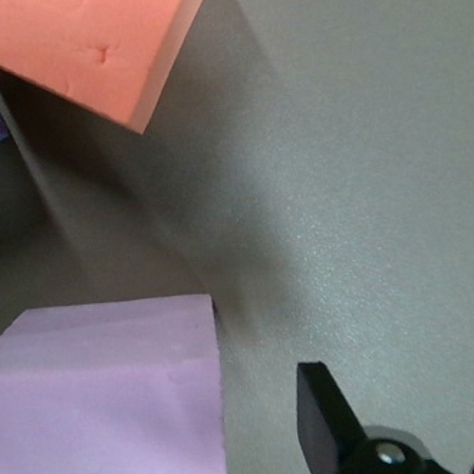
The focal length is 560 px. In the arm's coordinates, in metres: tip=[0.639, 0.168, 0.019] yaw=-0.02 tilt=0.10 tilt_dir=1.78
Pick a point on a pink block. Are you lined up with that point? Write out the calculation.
Pink block: at (99, 408)
Where the gripper would land: (134, 374)
Gap right in the image ≈ -0.005 m
Gap up in the image ≈ 0.006 m, after correcting for the viewing angle (in raw pixels, the point is below the landing spot)
Image right, in the arm's axes = (cos(yaw), sin(yaw)) = (cos(-0.02), sin(-0.02)) = (1.000, -0.020)
Image up, in the arm's axes = (-sin(yaw), cos(yaw)) = (0.020, 1.000)
Move = gap right * image right + gap up * image up = -0.005 * (1.000, -0.020) + 0.006 * (0.020, 1.000) = (-0.005, 0.006) m
Target = tip + move = (0.639, 0.168) + (-0.005, 0.006) = (0.634, 0.174) m
Length of the move = sqrt((-0.005)^2 + 0.006^2) = 0.008 m
Lined up (within 0.02 m)? 0.008 < 0.02, so yes
